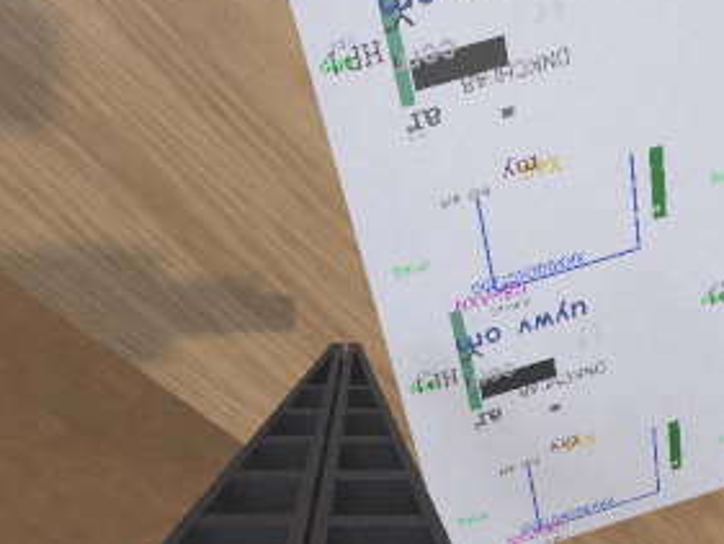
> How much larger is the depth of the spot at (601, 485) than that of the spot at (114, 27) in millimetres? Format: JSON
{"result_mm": 82}
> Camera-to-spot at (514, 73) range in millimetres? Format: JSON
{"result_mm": 157}
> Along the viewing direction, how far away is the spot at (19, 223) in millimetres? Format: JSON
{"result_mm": 156}
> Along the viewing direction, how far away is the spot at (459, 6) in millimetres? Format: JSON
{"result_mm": 149}
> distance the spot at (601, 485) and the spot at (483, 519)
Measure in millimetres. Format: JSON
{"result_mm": 52}
